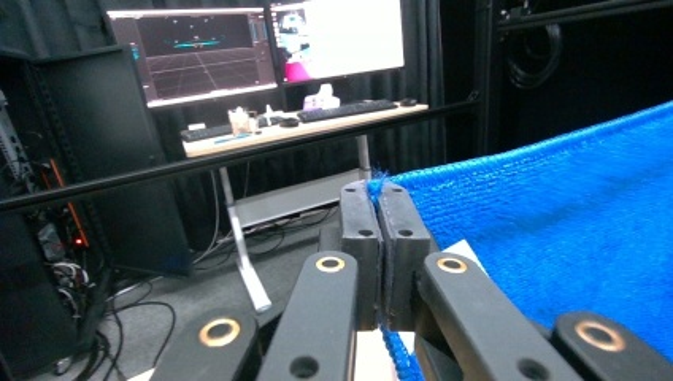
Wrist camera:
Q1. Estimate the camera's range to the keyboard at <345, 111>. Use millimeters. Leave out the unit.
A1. 1463

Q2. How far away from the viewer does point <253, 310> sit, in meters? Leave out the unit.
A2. 1.482

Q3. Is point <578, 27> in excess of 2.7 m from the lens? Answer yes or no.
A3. No

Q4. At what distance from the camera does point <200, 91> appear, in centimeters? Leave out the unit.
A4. 144.9

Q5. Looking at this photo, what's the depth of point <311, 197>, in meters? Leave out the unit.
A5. 1.844

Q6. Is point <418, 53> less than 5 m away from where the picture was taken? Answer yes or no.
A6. Yes

